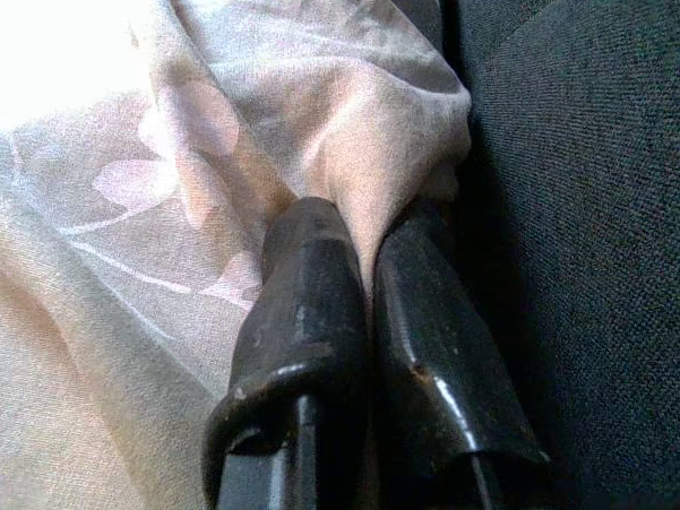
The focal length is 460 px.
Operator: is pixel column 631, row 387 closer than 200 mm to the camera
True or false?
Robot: True.
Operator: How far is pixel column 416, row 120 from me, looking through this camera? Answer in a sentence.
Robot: I'd say 91 mm.
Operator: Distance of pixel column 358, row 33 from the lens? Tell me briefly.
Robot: Looks like 127 mm.
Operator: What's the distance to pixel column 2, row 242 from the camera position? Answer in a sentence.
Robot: It's 84 mm away.
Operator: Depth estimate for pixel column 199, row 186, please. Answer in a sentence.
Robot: That's 93 mm.
